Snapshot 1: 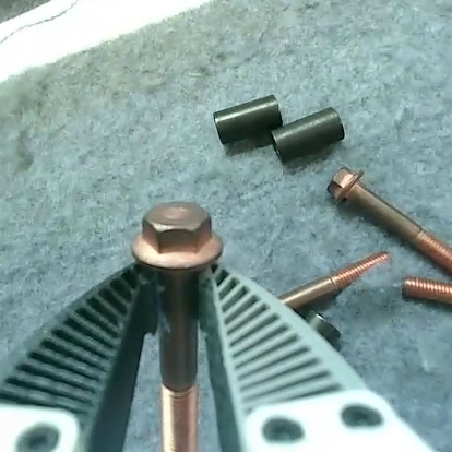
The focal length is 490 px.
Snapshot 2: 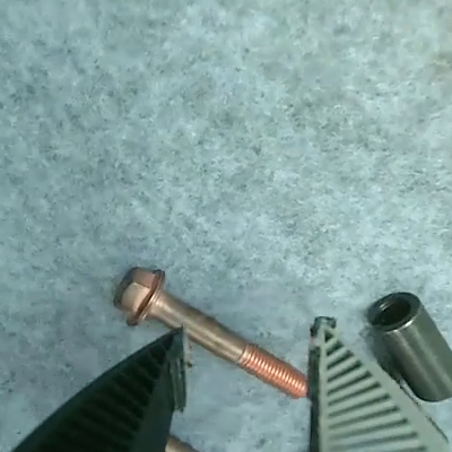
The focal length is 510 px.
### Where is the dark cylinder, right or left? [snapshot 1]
Right

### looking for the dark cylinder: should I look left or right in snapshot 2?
Right

